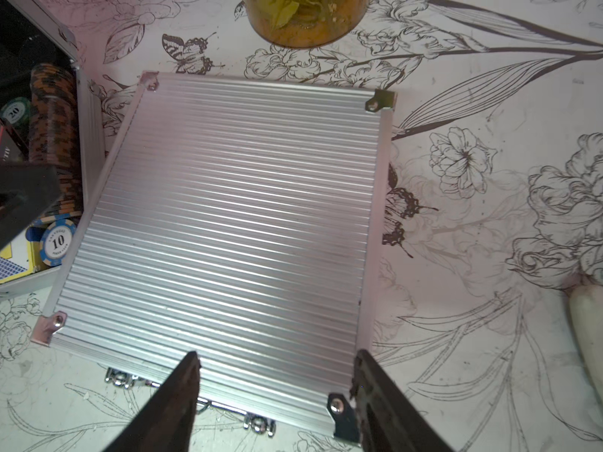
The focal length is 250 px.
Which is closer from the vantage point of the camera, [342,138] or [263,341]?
[263,341]

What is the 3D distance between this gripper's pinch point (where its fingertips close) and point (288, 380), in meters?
0.061

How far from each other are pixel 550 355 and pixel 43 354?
418 millimetres

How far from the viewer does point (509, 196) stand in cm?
23.5

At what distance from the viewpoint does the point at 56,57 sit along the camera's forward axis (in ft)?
0.764

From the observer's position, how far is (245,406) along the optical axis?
0.468 feet

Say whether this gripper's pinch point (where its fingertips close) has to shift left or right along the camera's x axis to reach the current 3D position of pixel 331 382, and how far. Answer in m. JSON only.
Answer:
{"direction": "right", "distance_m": 0.026}

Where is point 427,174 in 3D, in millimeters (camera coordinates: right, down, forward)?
(112, -43, 241)

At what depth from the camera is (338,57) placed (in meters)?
0.275

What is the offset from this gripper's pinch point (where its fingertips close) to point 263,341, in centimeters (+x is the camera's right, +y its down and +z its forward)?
(-1.4, 1.5, 5.7)

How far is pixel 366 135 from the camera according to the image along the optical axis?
18.7cm

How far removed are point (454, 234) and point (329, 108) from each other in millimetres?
144

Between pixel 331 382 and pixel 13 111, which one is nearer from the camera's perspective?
pixel 331 382

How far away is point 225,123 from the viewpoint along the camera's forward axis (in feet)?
0.635

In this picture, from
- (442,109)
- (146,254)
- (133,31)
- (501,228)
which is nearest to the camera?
(146,254)

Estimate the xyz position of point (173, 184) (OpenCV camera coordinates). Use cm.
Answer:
(-9.6, -2.9, 18.1)

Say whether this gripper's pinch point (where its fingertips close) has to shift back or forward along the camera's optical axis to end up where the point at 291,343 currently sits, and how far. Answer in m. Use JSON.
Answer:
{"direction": "forward", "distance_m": 0.056}

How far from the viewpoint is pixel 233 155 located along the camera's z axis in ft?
0.610

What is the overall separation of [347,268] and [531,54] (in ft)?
0.932

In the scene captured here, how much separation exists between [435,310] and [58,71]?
16.31 inches

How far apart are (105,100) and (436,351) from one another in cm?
41.1

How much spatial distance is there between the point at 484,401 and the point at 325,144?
8.19 inches

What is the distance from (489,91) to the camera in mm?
259

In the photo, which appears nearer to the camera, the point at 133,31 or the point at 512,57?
the point at 512,57

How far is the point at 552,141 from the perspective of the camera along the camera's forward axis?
24.6cm

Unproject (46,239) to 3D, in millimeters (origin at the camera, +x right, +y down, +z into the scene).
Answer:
(-233, 11, 208)

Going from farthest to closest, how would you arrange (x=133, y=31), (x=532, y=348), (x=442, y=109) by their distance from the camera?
(x=133, y=31)
(x=442, y=109)
(x=532, y=348)
